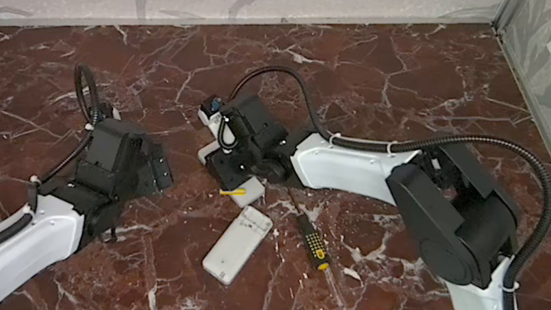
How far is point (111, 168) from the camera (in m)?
0.694
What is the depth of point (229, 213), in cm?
95.9
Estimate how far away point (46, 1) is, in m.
1.254
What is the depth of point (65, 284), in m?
0.885
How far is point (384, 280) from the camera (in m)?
0.891
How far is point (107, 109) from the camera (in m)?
0.828
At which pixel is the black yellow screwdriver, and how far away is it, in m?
(318, 248), 0.896 m
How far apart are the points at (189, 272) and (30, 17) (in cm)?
70.3
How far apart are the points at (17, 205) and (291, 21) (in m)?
0.692
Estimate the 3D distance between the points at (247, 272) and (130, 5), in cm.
64.4
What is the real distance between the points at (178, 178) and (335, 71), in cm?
40.4
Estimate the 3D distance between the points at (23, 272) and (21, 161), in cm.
51.0
